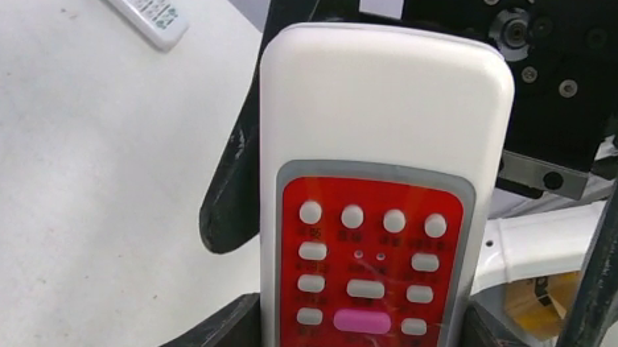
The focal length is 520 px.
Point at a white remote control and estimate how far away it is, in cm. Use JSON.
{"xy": [386, 118], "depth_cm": 11.0}
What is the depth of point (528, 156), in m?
0.161
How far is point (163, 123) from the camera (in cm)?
47.0
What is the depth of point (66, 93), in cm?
40.8
